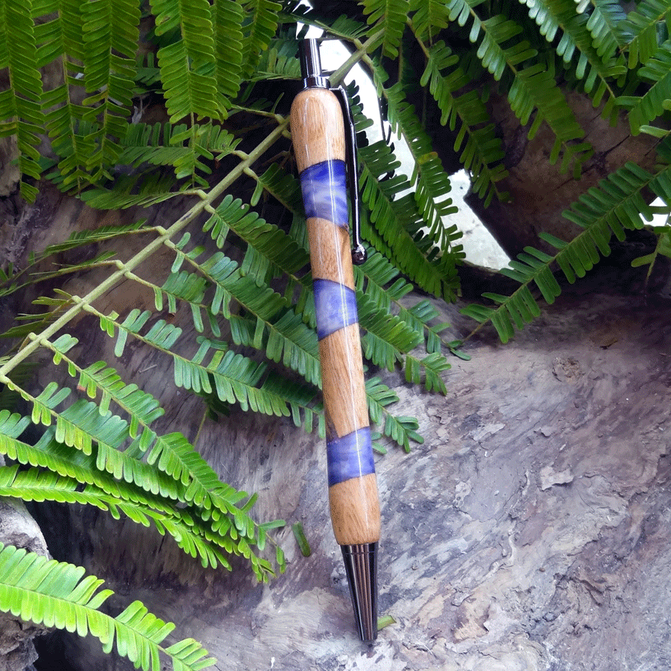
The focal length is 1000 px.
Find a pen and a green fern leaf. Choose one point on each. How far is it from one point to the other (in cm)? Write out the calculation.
Pen: at (340, 326), depth ≈ 22.3 cm
Green fern leaf: at (424, 171), depth ≈ 24.8 cm
Difference across the image ≈ 4.4 cm
Depth difference = 24.8 − 22.3 = 2.5 cm
Total distance = √(difference across the image² + depth difference²) = √(4.4² + 2.5²) = 5.1 cm
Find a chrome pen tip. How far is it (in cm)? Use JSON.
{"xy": [363, 586], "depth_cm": 21.6}
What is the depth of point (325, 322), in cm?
22.4
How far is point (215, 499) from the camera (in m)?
0.218
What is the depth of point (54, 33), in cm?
21.6
